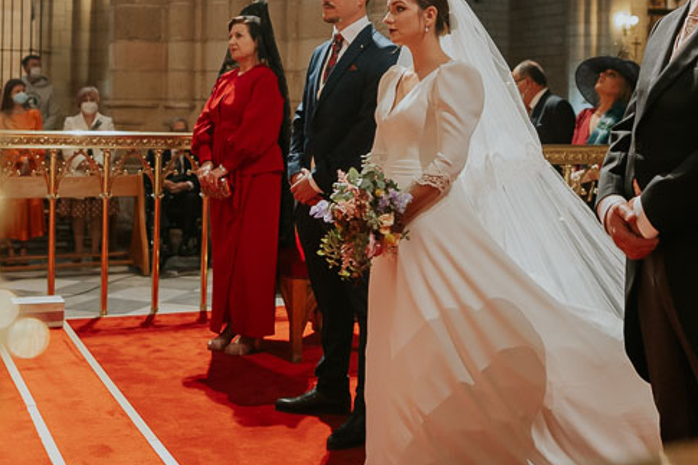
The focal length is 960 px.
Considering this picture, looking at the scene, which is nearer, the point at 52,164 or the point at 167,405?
the point at 167,405

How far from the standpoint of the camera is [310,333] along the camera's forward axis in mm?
5964

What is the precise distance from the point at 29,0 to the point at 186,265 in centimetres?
1038

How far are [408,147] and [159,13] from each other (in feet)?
16.6

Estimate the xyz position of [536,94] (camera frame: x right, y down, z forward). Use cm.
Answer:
(131, -97, 668)

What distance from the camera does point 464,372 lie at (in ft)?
10.6

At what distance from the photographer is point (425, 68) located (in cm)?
339

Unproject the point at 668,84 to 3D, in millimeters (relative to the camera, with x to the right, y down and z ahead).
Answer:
(862, -401, 2558)

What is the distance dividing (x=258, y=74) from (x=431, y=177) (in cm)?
201

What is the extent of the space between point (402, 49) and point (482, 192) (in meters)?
0.98

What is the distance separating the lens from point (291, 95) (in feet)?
23.8

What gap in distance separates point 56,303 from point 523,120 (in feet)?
9.82

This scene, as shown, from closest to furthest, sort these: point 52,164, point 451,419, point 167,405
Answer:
point 451,419
point 167,405
point 52,164

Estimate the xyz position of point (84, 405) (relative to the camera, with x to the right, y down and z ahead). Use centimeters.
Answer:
(-116, 74, 436)

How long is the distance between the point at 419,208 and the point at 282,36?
179 inches

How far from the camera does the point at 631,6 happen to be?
18.3m

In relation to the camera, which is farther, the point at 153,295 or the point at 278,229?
the point at 153,295

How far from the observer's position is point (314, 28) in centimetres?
734

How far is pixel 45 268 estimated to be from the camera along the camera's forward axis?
8357 millimetres

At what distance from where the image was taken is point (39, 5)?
53.8ft

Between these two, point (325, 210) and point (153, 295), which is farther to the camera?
point (153, 295)

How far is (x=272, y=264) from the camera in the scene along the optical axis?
512cm

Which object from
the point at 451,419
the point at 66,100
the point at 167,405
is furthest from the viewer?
the point at 66,100
